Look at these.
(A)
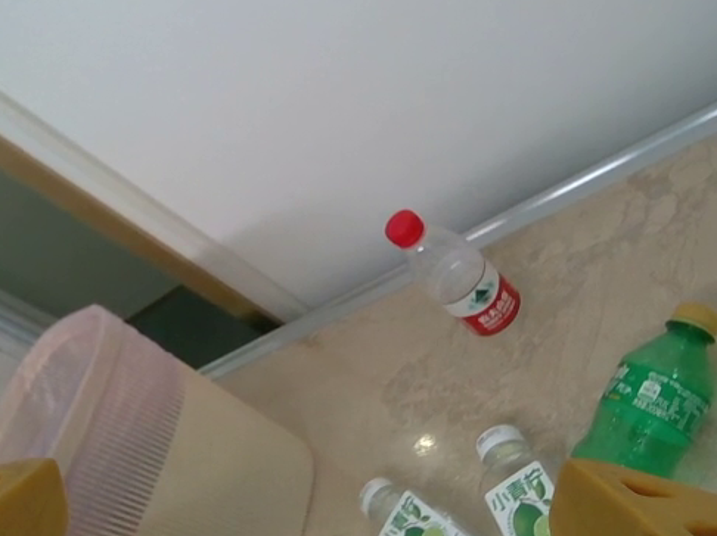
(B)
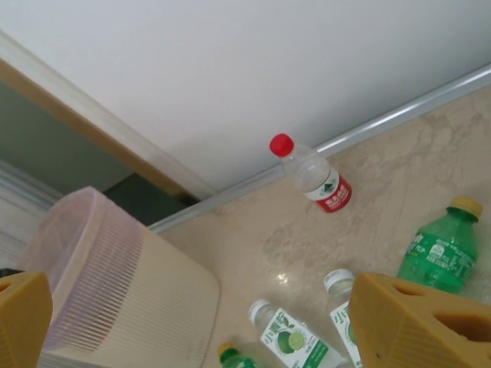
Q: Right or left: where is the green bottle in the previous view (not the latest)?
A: right
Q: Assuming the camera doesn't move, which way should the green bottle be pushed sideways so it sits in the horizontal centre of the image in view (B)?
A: left
